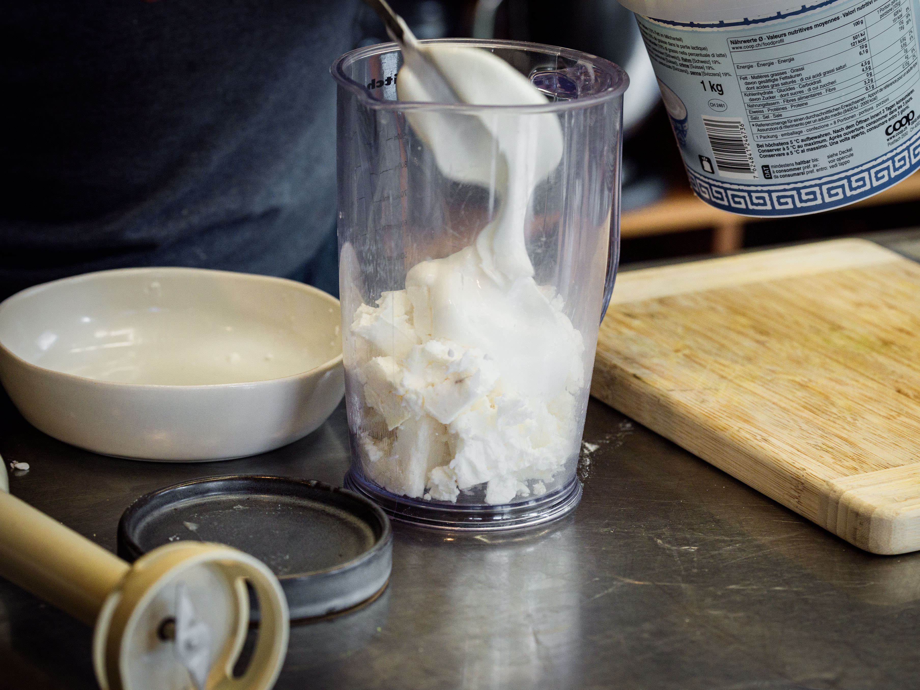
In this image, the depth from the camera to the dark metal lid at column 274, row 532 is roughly 0.563 metres.
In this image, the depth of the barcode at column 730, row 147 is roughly 0.646 metres.
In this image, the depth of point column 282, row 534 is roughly 0.562 metres.
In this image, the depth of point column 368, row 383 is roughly 0.591 metres.
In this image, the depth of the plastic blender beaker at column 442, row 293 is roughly 0.569 metres.
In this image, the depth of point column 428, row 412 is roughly 0.570 metres.
